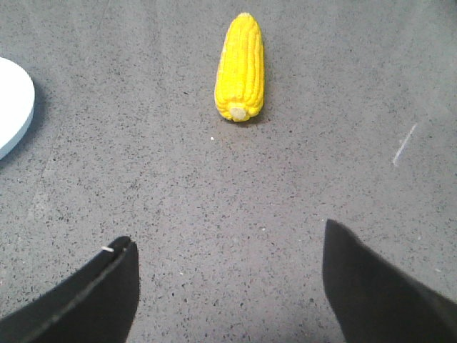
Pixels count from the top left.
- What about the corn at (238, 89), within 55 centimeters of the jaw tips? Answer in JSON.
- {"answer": true}
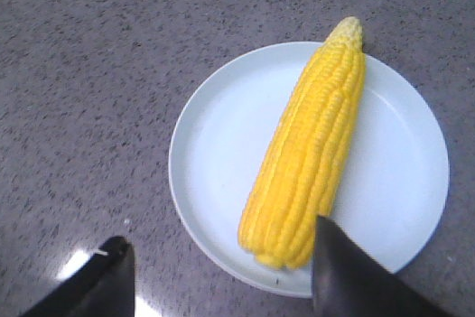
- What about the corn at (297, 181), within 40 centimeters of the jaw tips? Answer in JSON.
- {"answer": true}
